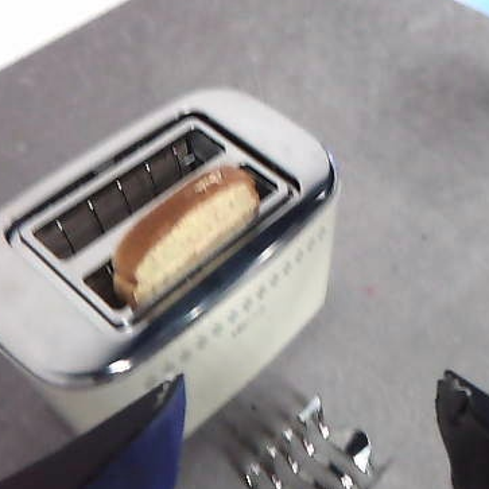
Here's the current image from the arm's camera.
Query: What length does the bread at 185,232 have?
Result: 10.5 cm
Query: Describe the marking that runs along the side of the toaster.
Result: Rows of small dots
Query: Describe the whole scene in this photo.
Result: A cream-coloured toaster with a shiny metal rim stands on a grey surface, with a slice of bread in one of its two slots. Shiny metal prongs are visible near the bottom of the photo, and dark gripper fingers show at the lower edges.
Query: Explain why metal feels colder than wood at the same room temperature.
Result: Metal conducts heat away from your skin faster than wood does.
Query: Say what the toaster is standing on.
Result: A grey surface
Query: The bread at 185,232 and the object at 306,486: which is further from the camera?
Result: The object at 306,486
